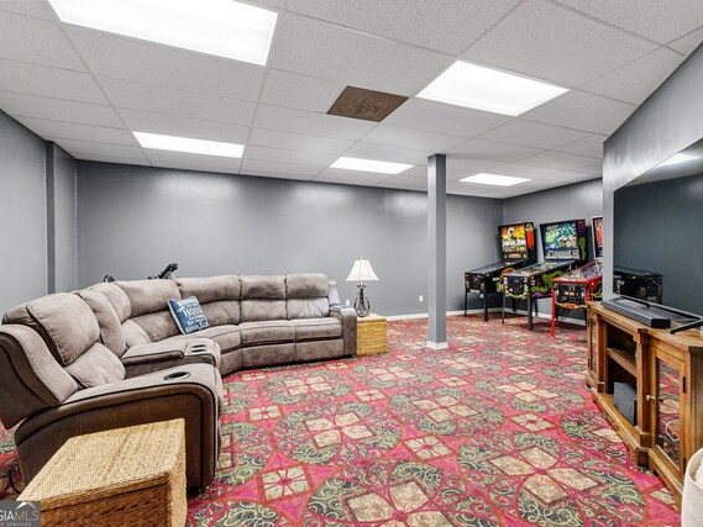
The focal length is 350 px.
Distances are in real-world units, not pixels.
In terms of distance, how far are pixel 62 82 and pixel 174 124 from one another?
0.96 metres

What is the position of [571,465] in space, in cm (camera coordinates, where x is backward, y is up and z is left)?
(-200, -117, -127)

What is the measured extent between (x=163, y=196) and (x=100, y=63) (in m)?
3.26

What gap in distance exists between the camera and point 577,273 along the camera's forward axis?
548 cm

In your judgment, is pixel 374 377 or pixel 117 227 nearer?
pixel 374 377

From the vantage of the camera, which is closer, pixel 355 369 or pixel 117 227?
pixel 355 369

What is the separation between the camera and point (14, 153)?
3.54 metres

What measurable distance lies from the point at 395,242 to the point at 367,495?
566 centimetres

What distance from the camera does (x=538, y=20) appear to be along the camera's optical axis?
2001 mm

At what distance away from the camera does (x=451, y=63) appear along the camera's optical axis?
2.48m

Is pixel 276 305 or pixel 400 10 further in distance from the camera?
pixel 276 305

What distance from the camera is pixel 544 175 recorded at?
5.84 metres

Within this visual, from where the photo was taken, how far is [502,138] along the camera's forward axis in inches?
158

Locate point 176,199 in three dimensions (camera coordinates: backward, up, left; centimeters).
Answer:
(-556, 101, 277)

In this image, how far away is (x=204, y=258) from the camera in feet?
18.8

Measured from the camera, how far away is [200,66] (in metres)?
2.52

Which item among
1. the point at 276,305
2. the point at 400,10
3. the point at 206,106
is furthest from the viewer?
the point at 276,305

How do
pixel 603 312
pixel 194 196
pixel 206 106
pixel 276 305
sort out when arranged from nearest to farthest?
pixel 603 312, pixel 206 106, pixel 276 305, pixel 194 196

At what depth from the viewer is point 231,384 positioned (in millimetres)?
3474

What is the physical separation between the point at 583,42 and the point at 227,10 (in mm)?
2201

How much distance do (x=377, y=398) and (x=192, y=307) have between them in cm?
234

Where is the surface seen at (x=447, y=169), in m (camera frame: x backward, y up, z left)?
(-5.45, 1.47, -1.52)

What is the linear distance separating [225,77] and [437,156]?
2.99 m
